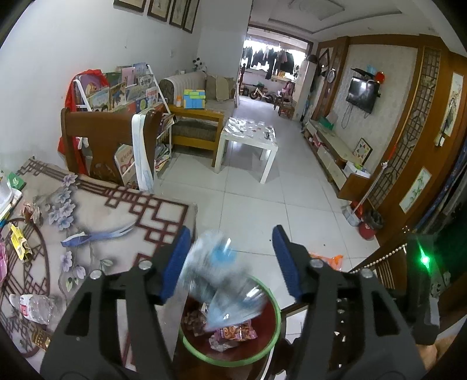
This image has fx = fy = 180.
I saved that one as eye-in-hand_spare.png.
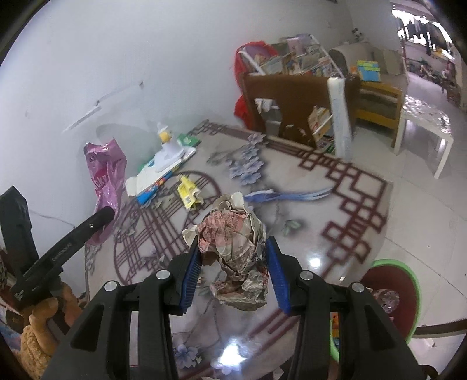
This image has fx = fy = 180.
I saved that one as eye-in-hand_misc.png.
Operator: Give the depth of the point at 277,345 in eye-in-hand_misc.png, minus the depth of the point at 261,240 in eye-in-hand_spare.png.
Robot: -1.11 m
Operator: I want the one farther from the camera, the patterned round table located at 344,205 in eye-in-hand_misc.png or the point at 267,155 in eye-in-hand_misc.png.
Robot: the point at 267,155 in eye-in-hand_misc.png
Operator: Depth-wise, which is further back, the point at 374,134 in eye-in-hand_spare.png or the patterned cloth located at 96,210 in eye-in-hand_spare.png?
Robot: the point at 374,134 in eye-in-hand_spare.png
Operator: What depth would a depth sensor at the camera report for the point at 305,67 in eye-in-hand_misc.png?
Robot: roughly 0.98 m
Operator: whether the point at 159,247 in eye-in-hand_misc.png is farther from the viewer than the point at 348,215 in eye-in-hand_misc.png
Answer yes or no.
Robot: yes
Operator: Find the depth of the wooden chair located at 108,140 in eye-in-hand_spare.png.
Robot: roughly 0.43 m
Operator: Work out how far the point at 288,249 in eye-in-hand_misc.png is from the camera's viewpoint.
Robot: roughly 0.32 m
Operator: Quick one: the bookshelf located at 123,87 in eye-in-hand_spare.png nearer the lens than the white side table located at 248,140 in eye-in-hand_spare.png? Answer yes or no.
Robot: yes
